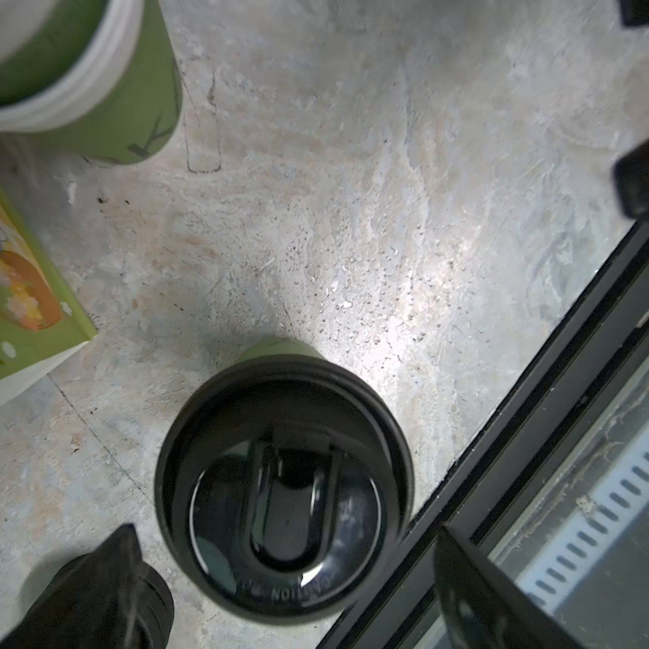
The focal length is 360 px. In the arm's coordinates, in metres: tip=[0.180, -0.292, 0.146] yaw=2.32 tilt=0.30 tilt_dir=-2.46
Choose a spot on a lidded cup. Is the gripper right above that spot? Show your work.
Lidded cup: at (284, 494)
Going straight down, the gripper lands at: (285, 517)
Gap right in the picture ~ 0.000 m
Gap up in the picture ~ 0.007 m
Picture right, in the arm's axes = (cos(yaw), sin(yaw)) = (cos(2.32), sin(2.32)) = (-0.681, 0.732)
Picture up, in the arm's axes = (-sin(yaw), cos(yaw)) = (-0.732, -0.681)
Move = gap right * picture right + gap up * picture up = 0.000 * (-0.681, 0.732) + 0.007 * (-0.732, -0.681) = (-0.005, -0.005) m
Target = tip + move = (0.180, -0.292) + (-0.005, -0.005) = (0.175, -0.297) m
Distance to move = sqrt((-0.005)**2 + (-0.005)**2) = 0.007 m
Lined up (within 0.02 m)? 0.007 < 0.02, so yes
